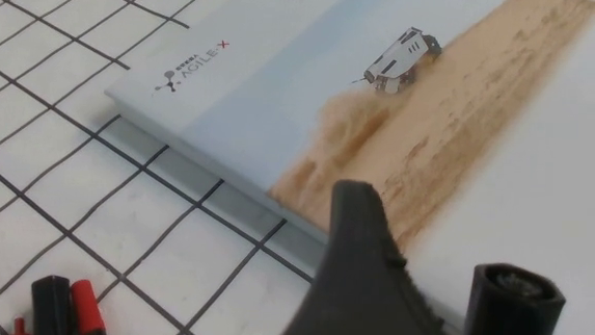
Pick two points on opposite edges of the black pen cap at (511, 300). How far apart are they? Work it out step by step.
Real span ≈ 1.8 cm
Opposite edges: (469, 300), (565, 300)
Apparent span = 565 - 469 = 96 px
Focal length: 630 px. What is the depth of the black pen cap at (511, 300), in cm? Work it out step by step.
Depth = focal length × real span / apparent span = 630 × 1.8 / 96 = 11.8 cm
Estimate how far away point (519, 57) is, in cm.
32.5
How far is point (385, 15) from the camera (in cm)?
36.1
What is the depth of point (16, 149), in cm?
33.8
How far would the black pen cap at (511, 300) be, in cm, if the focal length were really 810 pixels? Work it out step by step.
Depth = focal length × real span / apparent span = 810 × 1.8 / 96 = 15.2 cm
